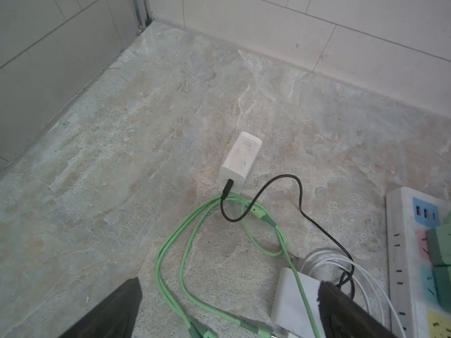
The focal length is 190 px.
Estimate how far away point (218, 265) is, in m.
0.220
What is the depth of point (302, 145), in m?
0.310
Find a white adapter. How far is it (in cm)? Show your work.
Position in the image: (244, 150)
Edges: (231, 179), (250, 134)
Size in pixels = √((250 - 231)² + (179 - 134)²) = 49 px
Real size ≈ 5.8 cm
Depth = focal length · real size / size in pixels = 190 · 5.8 / 49 = 22.5 cm
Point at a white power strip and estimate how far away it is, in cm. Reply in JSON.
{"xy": [417, 211], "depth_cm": 24.5}
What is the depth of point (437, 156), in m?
0.333
